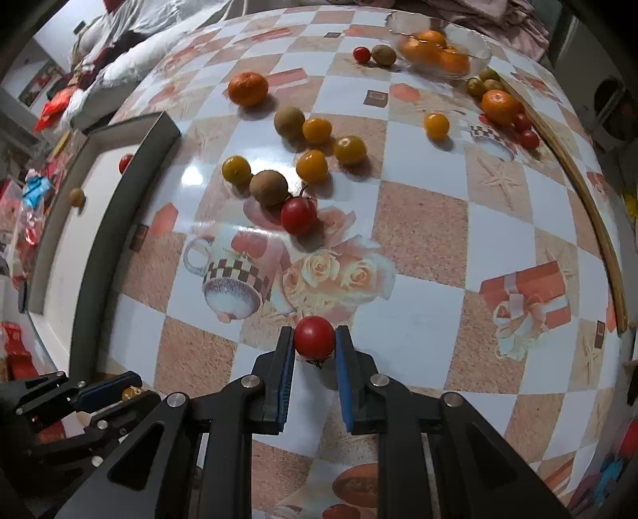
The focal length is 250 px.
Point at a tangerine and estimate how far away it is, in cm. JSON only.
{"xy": [247, 89], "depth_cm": 16.7}
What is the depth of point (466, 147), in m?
0.152
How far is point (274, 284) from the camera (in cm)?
15.0
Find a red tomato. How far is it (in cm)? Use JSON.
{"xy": [298, 214], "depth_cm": 13.8}
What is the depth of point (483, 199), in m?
0.141
